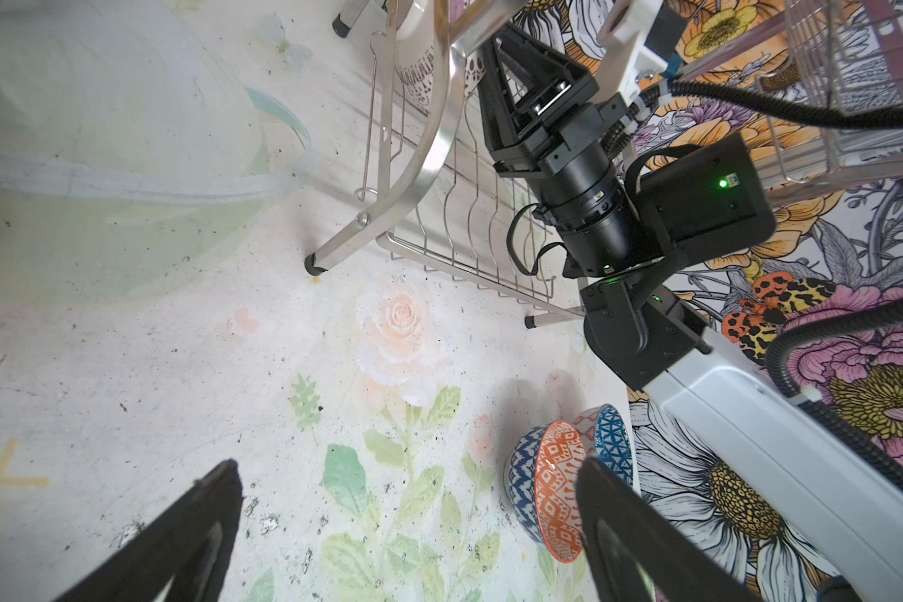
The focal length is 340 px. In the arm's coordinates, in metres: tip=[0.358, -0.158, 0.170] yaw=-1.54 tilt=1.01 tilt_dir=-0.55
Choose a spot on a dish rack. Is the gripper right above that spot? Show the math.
Dish rack: at (445, 230)
Spot straight below the gripper: (234, 443)
Error right in the picture: about 0.187 m
Error up in the picture: about 0.193 m
Picture right, in the arm's axes = (cos(yaw), sin(yaw)) = (cos(-1.54), sin(-1.54)) = (0.031, -1.000)
Picture up, in the arm's axes = (-sin(yaw), cos(yaw)) = (1.000, 0.031)
Move = error right * picture right + error up * picture up = 0.187 * (0.031, -1.000) + 0.193 * (1.000, 0.031) = (0.199, -0.181) m
New position = tip + move = (0.358, -0.158) + (0.199, -0.181) = (0.557, -0.339) m
Distance to move = sqrt(0.199^2 + (-0.181)^2) = 0.269 m
Lined up (within 0.02 m)? 0.269 >= 0.02, so no
